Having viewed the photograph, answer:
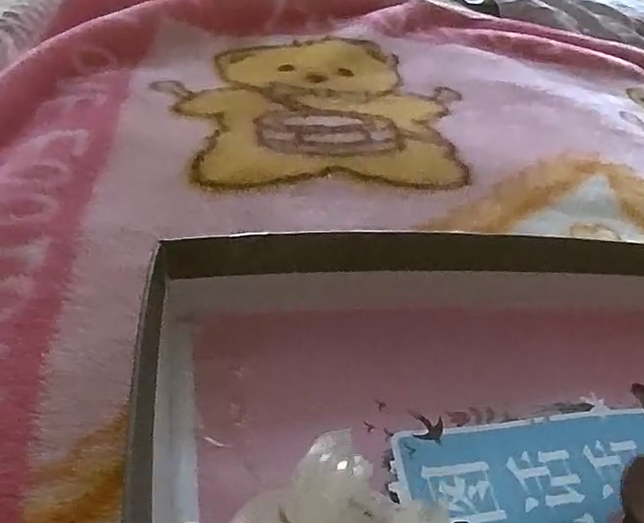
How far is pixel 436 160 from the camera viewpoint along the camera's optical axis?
0.355 metres

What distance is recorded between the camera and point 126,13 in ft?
1.437

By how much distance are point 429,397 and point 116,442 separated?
115 mm

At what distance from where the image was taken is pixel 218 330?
0.755ft

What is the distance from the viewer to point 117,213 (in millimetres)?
288

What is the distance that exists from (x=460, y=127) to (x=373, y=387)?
0.233 m

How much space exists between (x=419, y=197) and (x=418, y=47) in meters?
0.235

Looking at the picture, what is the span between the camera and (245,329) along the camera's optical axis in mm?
232

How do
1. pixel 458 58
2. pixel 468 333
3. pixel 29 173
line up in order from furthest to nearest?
pixel 458 58 → pixel 29 173 → pixel 468 333

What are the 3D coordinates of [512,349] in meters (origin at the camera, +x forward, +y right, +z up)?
(0.241, 0.079, -0.034)

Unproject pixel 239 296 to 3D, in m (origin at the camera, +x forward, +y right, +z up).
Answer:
(0.232, -0.031, -0.013)

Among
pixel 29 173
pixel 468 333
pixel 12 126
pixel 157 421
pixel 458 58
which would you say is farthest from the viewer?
pixel 458 58

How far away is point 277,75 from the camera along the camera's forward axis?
1.373 ft

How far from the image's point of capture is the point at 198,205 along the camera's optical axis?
29.7 centimetres

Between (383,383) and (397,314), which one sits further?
(397,314)

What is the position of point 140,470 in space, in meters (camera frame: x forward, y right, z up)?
(0.152, -0.050, -0.055)

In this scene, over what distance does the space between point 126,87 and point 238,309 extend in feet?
0.770

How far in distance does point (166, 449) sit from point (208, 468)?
0.056ft

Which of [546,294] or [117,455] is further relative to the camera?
[546,294]

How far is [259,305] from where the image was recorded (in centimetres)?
23.5

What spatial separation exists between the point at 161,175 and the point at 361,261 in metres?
0.133

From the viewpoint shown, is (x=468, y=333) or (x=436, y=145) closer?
(x=468, y=333)

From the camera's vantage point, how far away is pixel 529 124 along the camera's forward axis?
1.371 ft
